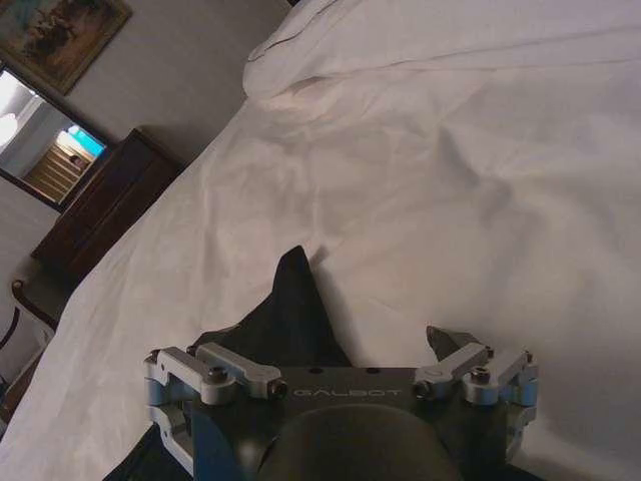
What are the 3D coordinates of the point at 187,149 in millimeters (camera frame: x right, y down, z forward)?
(-1069, -784, 3260)

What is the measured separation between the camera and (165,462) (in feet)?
1.109

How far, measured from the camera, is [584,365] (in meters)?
0.164

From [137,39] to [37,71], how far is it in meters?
0.730

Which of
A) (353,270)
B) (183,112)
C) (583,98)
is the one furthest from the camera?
(183,112)

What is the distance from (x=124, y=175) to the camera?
271.4 cm

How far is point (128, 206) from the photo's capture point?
9.137 ft

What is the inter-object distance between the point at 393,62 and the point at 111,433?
0.545 meters

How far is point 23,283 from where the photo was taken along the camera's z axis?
253.4 centimetres

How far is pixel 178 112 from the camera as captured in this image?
3.154 metres

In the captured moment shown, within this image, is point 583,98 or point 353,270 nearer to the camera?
point 583,98

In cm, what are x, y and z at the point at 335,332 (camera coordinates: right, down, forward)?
(1.4, 6.4, 28.2)

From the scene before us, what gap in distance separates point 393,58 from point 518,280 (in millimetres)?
331

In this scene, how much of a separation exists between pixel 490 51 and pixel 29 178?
3497 mm

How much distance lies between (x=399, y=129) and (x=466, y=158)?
132mm

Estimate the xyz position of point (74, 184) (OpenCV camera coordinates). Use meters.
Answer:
(-1.884, -0.460, 3.035)

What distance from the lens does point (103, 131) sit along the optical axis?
3019 millimetres

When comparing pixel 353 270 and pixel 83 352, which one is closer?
pixel 353 270

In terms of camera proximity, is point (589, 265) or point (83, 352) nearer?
point (589, 265)

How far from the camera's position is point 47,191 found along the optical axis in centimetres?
298.6

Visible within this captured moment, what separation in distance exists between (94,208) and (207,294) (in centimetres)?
264.3

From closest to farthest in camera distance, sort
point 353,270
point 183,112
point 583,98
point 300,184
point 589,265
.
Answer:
point 589,265 → point 583,98 → point 353,270 → point 300,184 → point 183,112

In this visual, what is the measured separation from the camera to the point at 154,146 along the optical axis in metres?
2.740
